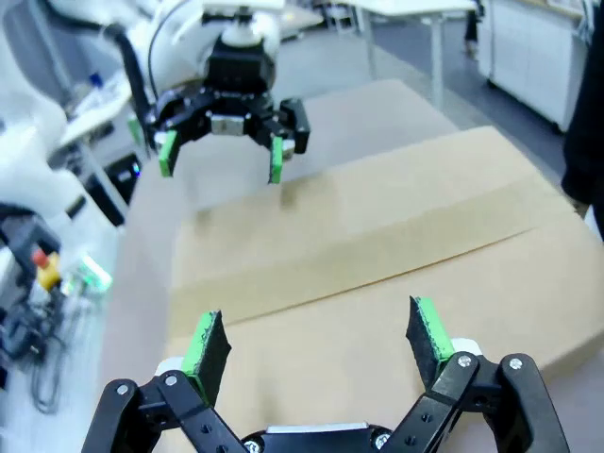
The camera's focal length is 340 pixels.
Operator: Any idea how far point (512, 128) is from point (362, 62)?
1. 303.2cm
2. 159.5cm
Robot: 2.
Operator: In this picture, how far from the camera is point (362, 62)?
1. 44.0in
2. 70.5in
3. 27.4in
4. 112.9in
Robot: 4.
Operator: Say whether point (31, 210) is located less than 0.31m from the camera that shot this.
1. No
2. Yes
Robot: 1.
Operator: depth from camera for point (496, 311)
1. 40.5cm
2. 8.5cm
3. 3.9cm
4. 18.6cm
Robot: 4.
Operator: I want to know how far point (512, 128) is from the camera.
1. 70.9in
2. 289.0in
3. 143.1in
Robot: 1.
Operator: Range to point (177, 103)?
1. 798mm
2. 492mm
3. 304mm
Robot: 3.
